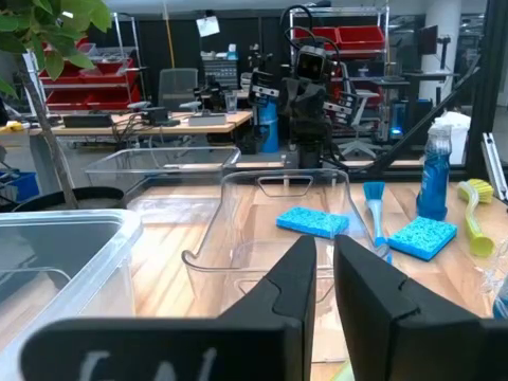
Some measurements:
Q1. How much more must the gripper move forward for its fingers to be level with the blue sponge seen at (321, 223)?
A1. 391 mm

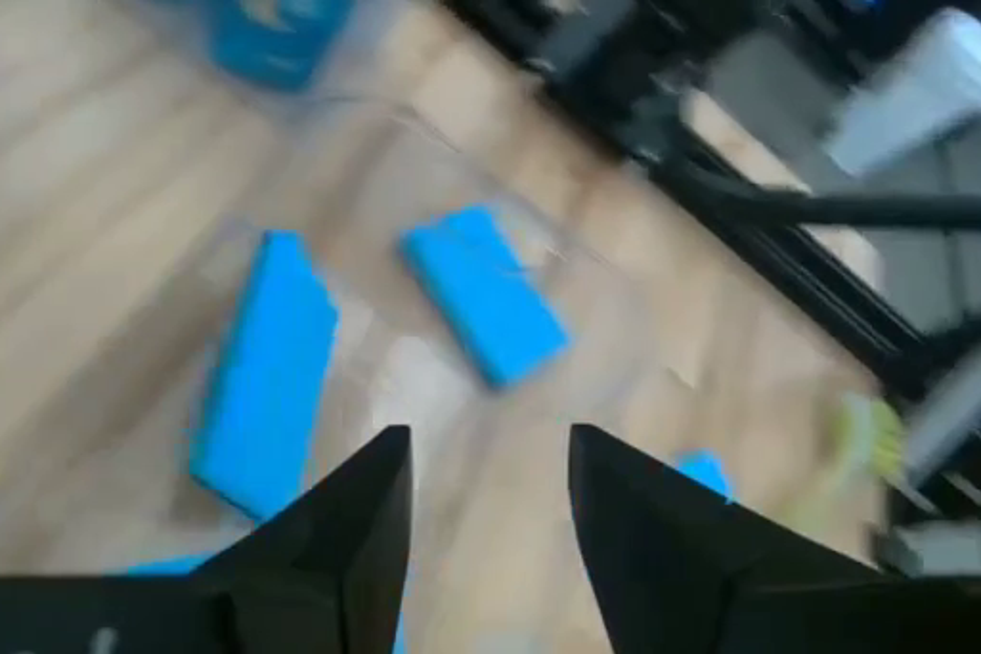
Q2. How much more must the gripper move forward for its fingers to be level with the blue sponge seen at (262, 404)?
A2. 118 mm

